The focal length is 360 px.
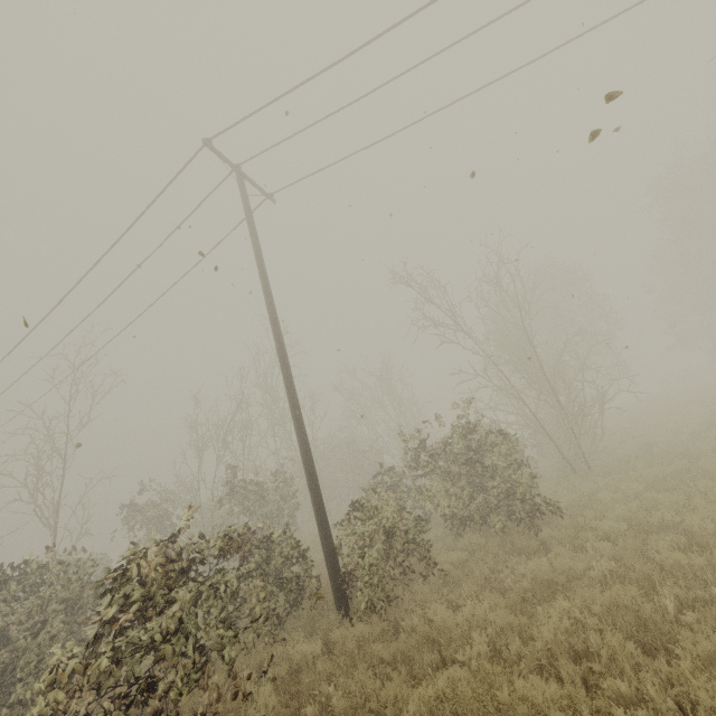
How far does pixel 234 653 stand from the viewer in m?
4.61

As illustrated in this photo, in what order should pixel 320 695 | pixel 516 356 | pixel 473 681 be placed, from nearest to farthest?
pixel 473 681 → pixel 320 695 → pixel 516 356

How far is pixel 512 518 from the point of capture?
10.0 meters

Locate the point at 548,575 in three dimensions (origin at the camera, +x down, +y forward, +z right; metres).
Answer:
(3.68, 6.05, 3.22)

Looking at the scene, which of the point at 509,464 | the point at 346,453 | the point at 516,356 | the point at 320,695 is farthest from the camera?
the point at 346,453

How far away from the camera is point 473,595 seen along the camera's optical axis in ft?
21.5

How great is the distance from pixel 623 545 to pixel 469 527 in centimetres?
398

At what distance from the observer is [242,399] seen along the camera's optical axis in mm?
18453

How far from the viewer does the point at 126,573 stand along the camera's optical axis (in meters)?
5.35

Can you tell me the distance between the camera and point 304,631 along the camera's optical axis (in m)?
7.46

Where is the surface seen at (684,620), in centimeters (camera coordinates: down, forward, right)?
(309, 422, 384)

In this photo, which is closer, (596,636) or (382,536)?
(596,636)

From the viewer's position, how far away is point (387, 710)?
4141mm

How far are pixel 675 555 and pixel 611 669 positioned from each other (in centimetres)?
211

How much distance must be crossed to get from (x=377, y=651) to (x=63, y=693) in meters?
4.40

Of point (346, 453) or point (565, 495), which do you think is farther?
point (346, 453)

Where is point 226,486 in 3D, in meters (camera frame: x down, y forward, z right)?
(5.47, 15.28, -5.61)

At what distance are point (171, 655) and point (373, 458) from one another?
843 inches

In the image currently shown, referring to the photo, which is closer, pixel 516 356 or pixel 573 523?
pixel 573 523

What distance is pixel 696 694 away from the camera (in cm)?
327

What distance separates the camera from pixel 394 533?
8.30m

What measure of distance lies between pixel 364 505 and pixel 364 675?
138 inches

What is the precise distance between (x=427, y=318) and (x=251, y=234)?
853 cm
